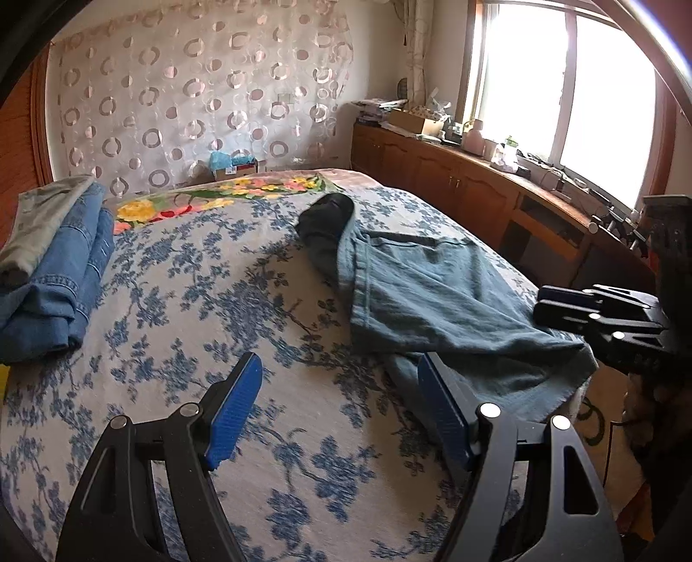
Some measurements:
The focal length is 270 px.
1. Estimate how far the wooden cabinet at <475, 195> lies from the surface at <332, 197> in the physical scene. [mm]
1270 mm
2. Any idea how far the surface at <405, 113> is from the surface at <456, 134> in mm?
376 mm
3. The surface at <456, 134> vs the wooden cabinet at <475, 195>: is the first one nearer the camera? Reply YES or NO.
NO
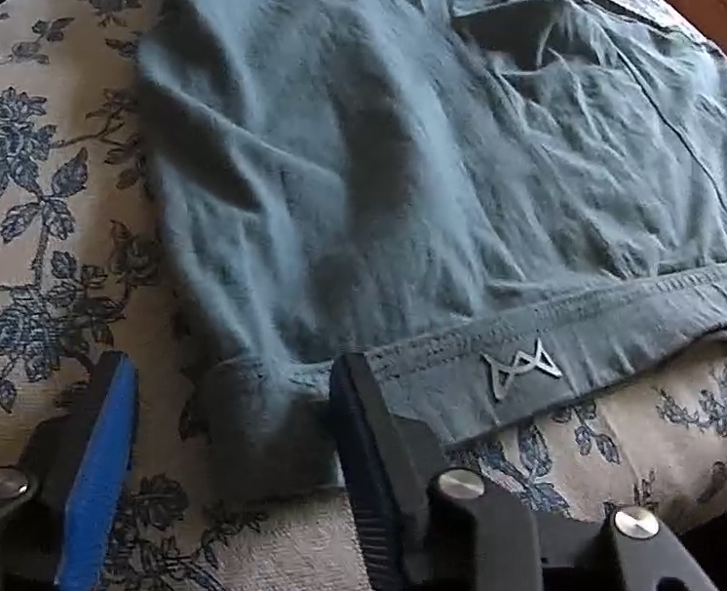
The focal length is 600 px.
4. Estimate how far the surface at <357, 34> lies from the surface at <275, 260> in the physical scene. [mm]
123 mm
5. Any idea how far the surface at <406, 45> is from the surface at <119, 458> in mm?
204 mm
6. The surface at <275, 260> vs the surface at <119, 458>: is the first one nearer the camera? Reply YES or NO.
NO
